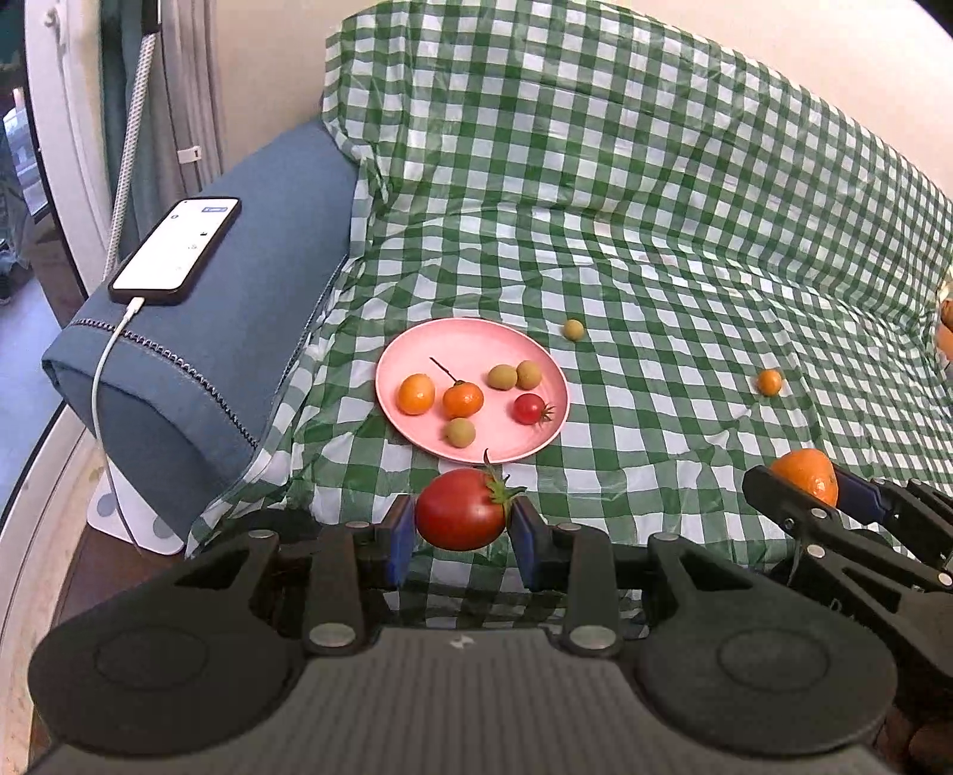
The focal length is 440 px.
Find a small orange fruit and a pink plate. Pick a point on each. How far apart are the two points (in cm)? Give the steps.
Small orange fruit: at (415, 394), depth: about 42.8 cm
Pink plate: at (468, 346), depth: about 51.5 cm
Offset in the image plane: about 7.7 cm
Depth offset = 51.5 - 42.8 = 8.7 cm
Straight-line distance = sqrt(offset in the image plane^2 + depth offset^2) = sqrt(7.7^2 + 8.7^2) = 11.6 cm
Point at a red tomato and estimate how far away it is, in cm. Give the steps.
Location: (530, 410)
Opposite edges: (511, 409), (551, 409)
Size in the image = 551 - 511 = 40 px
Real size: about 4.1 cm
Distance = focal length * real size / size in the image = 440 * 4.1 / 40 = 45.1 cm
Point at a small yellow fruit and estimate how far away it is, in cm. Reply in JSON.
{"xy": [528, 372], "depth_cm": 47.7}
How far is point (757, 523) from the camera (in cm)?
39.4
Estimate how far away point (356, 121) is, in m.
0.597
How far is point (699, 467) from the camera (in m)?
0.432
